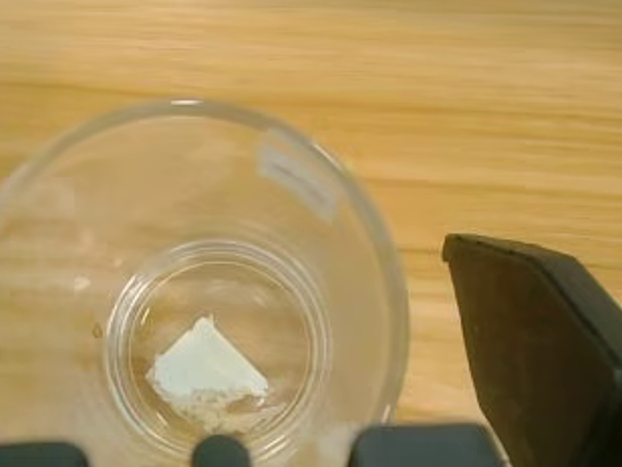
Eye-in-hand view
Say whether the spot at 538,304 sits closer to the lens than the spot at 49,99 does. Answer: yes
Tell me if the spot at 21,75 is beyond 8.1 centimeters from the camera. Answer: yes
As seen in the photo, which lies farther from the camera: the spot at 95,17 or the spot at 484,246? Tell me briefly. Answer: The spot at 95,17 is further away.
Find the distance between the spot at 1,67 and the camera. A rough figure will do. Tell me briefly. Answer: Approximately 19 centimeters.
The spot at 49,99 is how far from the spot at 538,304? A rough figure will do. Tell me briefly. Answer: My estimate is 16 centimeters.
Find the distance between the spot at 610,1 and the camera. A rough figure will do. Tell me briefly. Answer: Roughly 20 centimeters from the viewpoint.
